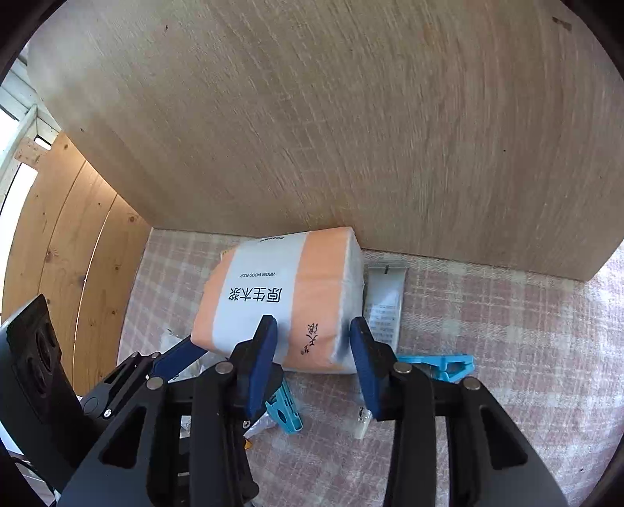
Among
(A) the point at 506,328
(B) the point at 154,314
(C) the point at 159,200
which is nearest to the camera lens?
(A) the point at 506,328

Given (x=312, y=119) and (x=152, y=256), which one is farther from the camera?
(x=152, y=256)

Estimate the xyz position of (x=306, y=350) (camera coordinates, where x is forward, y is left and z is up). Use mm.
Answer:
(113, 3, -44)

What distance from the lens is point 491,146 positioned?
0.07m

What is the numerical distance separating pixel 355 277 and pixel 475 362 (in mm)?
97

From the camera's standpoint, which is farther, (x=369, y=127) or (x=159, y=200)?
(x=159, y=200)

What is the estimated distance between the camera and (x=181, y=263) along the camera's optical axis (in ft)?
0.90

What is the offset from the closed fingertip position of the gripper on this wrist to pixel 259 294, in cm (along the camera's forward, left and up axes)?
(0.5, 3.1, 1.7)

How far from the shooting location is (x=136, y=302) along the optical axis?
30.7 cm

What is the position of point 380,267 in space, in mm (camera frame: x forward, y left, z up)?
(163, -47, -5)

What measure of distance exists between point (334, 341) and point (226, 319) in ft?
0.22

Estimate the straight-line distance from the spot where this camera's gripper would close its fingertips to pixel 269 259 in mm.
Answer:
49

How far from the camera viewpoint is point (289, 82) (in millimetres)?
80

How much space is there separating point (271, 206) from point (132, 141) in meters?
0.15

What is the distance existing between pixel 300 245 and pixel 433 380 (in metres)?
0.10

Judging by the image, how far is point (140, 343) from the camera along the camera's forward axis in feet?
0.89

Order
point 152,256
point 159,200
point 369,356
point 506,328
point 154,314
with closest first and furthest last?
point 369,356 < point 506,328 < point 159,200 < point 154,314 < point 152,256

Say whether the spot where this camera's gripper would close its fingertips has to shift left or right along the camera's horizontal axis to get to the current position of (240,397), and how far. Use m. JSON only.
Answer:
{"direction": "left", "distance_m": 0.024}

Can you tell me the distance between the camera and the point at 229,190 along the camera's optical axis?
17.0 cm

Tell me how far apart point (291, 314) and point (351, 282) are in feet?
0.12

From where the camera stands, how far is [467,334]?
12.4 cm

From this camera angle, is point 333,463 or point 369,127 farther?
point 333,463

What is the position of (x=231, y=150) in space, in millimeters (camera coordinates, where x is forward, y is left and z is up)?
(129, 49, 66)

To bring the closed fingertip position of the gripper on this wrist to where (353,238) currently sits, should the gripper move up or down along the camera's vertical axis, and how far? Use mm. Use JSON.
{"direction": "up", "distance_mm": 50}

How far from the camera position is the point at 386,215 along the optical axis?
133 millimetres

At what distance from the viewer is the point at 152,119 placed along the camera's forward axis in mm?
119

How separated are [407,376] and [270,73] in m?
0.13
